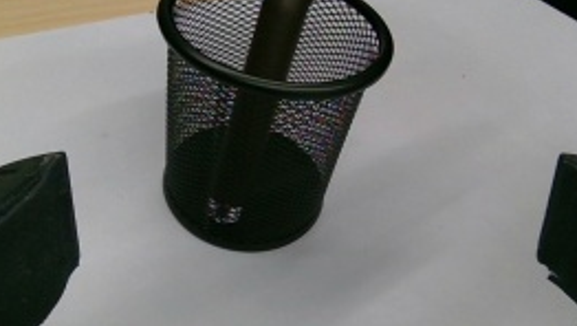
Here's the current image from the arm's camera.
The smooth brown plastic comb seen at column 278, row 25 — depth in millimetres? Format: JSON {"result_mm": 162}
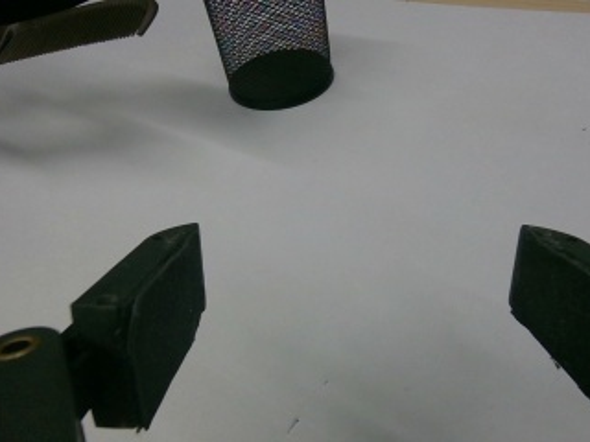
The point at column 196, row 185 — depth in millimetres? Format: JSON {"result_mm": 251}
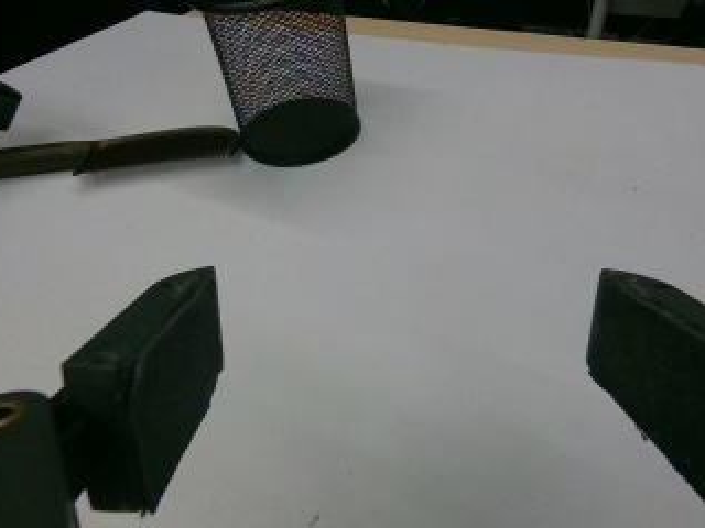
The point at column 505, row 104 — depth in millimetres? Format: JSON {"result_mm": 331}
